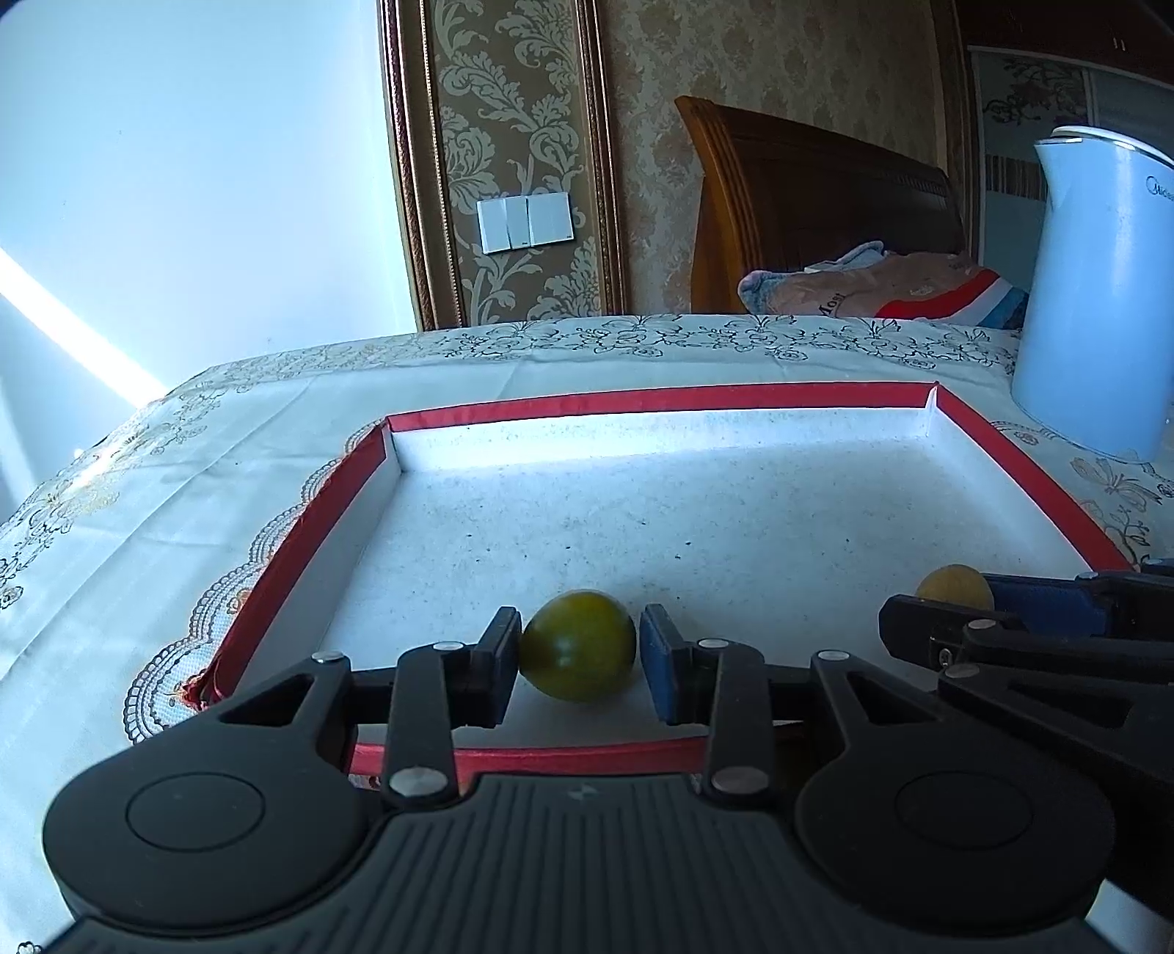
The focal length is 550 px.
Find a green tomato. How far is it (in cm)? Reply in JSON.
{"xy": [577, 650], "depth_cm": 13.6}
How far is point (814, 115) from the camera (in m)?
1.226
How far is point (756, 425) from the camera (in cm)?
28.1
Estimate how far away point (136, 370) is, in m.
0.623
